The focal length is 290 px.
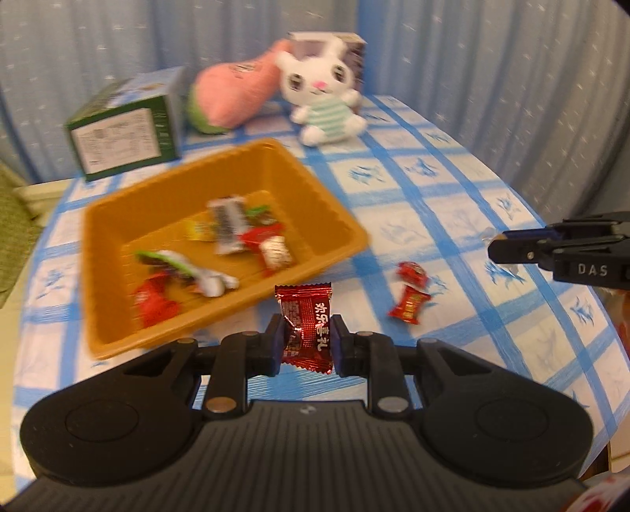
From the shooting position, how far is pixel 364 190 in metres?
0.415

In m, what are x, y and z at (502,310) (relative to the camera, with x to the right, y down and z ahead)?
(0.228, 0.072, 0.284)

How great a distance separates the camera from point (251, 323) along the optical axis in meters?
0.277

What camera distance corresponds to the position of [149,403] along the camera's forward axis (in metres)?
0.055

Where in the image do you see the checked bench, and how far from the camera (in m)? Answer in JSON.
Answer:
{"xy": [452, 189], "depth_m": 0.430}

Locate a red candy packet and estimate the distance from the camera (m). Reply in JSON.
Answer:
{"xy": [305, 327], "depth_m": 0.148}

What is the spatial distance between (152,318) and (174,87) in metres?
0.424

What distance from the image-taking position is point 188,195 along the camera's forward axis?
1.141ft

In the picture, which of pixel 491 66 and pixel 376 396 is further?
pixel 491 66

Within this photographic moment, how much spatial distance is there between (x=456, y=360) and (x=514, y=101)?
1017mm

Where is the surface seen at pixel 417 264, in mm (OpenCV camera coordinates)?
(129, 17, 330)

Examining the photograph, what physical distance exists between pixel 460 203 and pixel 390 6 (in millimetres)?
571

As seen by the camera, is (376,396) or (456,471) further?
(376,396)

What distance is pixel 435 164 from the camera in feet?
1.554

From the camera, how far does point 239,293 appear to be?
0.744ft

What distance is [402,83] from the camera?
27.61 inches

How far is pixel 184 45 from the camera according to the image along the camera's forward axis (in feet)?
1.978

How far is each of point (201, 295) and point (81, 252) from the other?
0.472 ft
